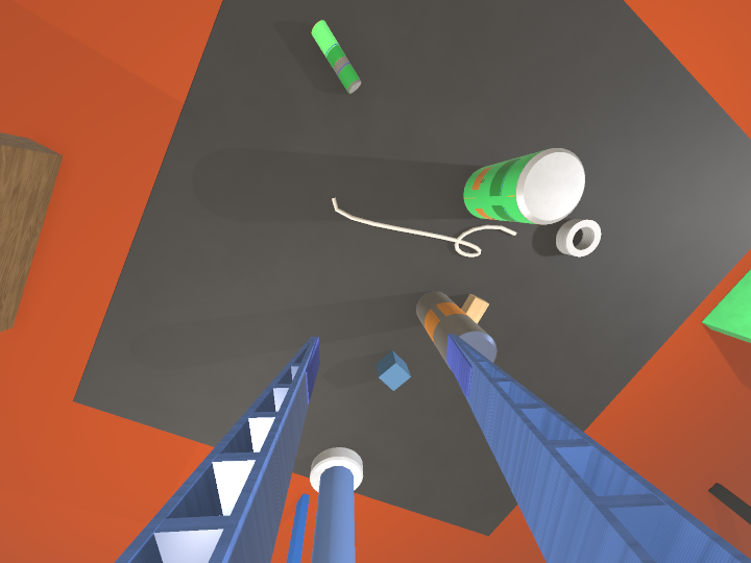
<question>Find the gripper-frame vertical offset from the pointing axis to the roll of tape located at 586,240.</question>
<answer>Offset is 2.0 cm up.</answer>
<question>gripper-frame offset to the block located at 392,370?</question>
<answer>That's 3.2 cm to the right, 16.0 cm down and 21.5 cm forward.</answer>
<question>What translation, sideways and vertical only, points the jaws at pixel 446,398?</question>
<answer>Move 13.0 cm to the right and 24.5 cm down to align with pixel 446,398.</answer>
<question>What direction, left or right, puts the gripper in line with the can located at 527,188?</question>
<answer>Right, as far as I can tell.</answer>
